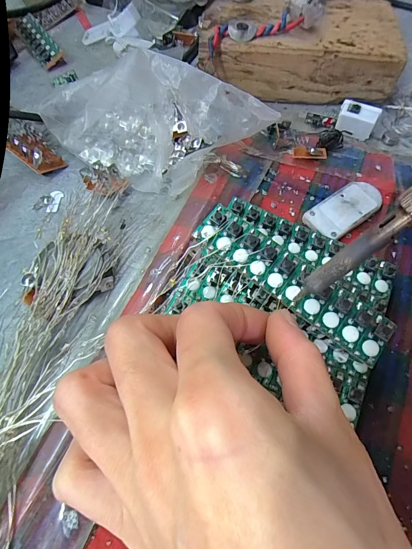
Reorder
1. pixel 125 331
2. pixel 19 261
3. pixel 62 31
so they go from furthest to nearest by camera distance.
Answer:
pixel 62 31 → pixel 19 261 → pixel 125 331

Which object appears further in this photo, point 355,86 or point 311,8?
point 355,86

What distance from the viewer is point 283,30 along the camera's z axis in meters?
0.220

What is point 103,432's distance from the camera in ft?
0.299

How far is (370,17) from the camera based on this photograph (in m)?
0.237

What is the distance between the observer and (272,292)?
138mm

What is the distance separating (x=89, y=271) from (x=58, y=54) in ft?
0.687

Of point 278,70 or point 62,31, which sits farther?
point 62,31

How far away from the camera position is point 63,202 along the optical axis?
0.200 meters

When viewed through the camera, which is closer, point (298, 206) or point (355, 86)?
point (298, 206)

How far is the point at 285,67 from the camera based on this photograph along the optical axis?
22.4 cm

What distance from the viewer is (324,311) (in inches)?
5.38

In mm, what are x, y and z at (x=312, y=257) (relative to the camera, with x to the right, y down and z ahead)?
(56, -9, 167)

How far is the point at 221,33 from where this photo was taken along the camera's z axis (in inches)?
8.56

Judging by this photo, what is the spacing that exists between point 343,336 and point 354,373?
0.069 ft

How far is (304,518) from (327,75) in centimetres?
26.2

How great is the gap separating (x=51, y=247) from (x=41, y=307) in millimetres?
36

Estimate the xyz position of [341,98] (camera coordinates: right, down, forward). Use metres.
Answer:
(0.103, -0.134, 0.242)

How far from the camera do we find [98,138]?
0.219 m

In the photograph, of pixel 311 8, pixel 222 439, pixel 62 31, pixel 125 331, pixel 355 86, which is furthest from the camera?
pixel 62 31

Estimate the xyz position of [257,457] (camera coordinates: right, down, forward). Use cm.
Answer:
(1.1, 3.7, 6.5)

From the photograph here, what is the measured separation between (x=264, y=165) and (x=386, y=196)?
0.080m

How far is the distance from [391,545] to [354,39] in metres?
0.280
